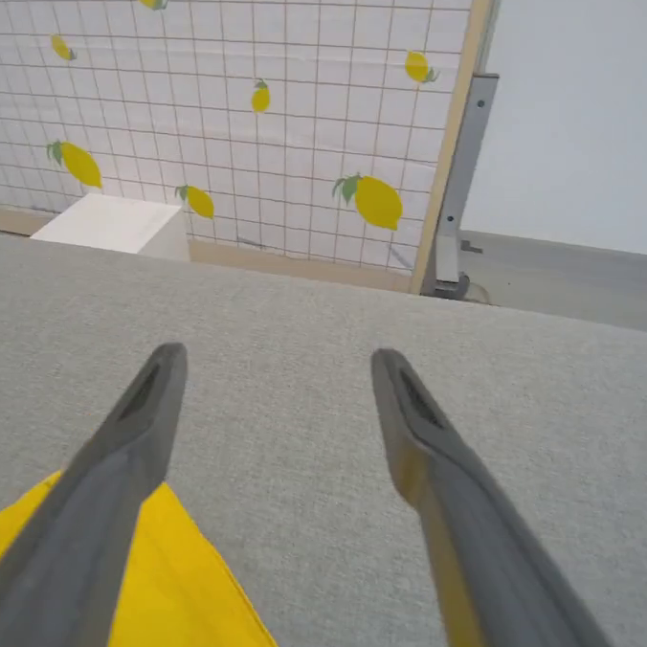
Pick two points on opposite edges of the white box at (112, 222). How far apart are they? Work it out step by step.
Real size ≈ 24.5 cm
Opposite edges: (57, 215), (185, 233)
Size in pixels = sqrt((185 - 57)^2 + (233 - 215)^2) = 129 px
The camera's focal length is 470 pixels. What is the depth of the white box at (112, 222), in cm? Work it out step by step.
Depth = focal length * real size / size in pixels = 470 * 24.5 / 129 = 89.3 cm
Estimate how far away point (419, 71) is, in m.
0.640
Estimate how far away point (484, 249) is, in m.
0.959
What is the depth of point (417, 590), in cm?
19.2
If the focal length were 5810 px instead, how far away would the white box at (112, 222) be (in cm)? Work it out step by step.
Depth = focal length * real size / size in pixels = 5810 * 24.5 / 129 = 1103.4 cm
